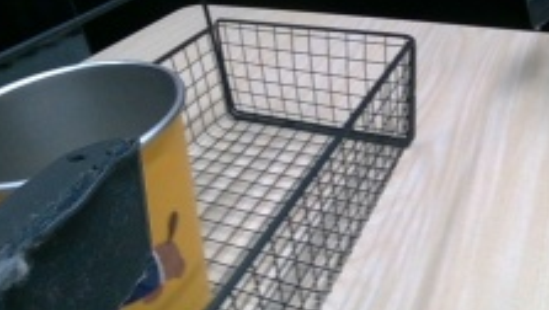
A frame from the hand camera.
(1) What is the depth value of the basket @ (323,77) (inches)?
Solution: 18.1 inches
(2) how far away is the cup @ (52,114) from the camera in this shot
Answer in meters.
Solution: 0.235 meters
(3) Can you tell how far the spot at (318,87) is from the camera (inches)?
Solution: 17.6 inches
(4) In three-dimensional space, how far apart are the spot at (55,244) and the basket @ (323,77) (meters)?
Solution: 0.407 meters
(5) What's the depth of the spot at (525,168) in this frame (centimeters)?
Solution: 31.3 centimeters
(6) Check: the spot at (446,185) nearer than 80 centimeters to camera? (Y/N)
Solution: Y
